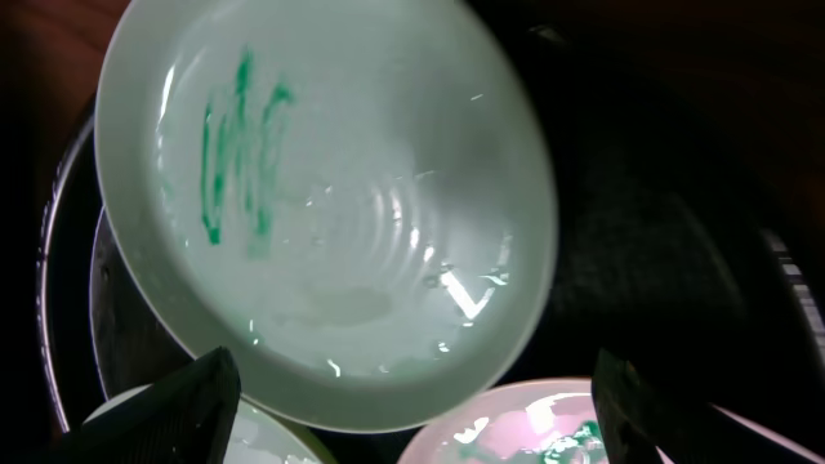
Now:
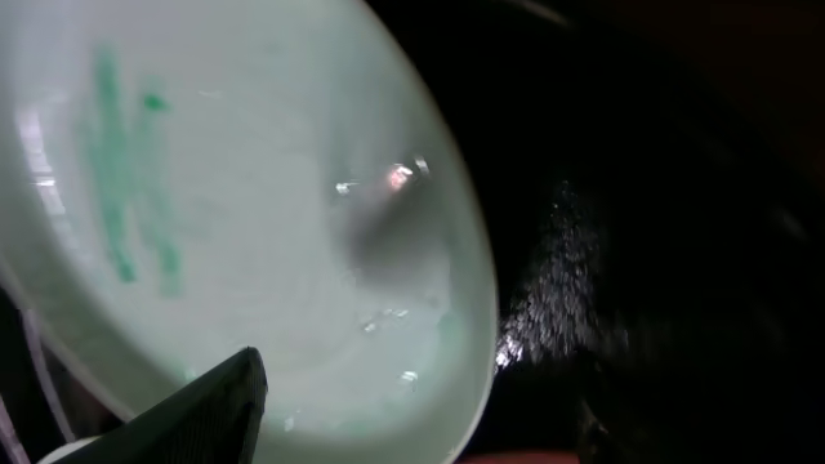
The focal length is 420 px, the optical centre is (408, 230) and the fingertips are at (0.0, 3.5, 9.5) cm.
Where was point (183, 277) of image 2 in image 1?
[268, 241]
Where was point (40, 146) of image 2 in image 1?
[160, 124]
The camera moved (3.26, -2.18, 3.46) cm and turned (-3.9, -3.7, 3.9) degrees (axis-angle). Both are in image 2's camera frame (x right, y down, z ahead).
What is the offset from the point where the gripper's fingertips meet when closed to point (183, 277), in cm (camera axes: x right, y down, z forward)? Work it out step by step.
Match in image 1: (268, 241)
Lens distortion: small
Without the rotation = (268, 241) rotated by (3.9, 3.7, -3.9) degrees = (298, 221)
Disparity in x = 298 - 183 = 115 px
Pixels from centre = 298 - 408 = -110 px
Depth = (focal length * move right - pixels from centre * move ahead) / disparity = (420 * 3.26 - (-110) * 3.46) / 115 = (1369.2 - (-380.6)) / 115 = 1749.8 / 115 = 15.2 cm
Right of the camera = (x - centre x) * depth / focal length = (183 - 408) * 15.2 / 420 = -8.1 cm
Down from the camera = (y - centre y) * depth / focal length = (277 - 230) * 15.2 / 420 = 1.7 cm
From the fingertips = (right, down, depth) - fingertips = (-8.1, 1.7, 15.2) - (0.0, 3.5, 9.5) = (-8.1, -1.8, 5.7) cm
Is that point where the fingertips would close? no
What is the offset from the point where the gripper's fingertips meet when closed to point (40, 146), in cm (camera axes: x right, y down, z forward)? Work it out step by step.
Match in image 1: (160, 124)
Lens distortion: small
Without the rotation = (160, 124) rotated by (3.9, 3.7, -3.9) degrees = (184, 113)
Disparity in x = 184 - 40 = 144 px
Pixels from centre = 184 - 408 = -224 px
Depth = (focal length * move right - pixels from centre * move ahead) / disparity = (420 * 3.26 - (-224) * 3.46) / 144 = (1369.2 - (-775.04)) / 144 = 2144.24 / 144 = 14.9 cm
Right of the camera = (x - centre x) * depth / focal length = (40 - 408) * 14.9 / 420 = -13.1 cm
Down from the camera = (y - centre y) * depth / focal length = (146 - 230) * 14.9 / 420 = -3.0 cm
From the fingertips = (right, down, depth) - fingertips = (-13.1, -3.0, 14.9) - (0.0, 3.5, 9.5) = (-13.1, -6.5, 5.4) cm
Is that point where the fingertips would close? no
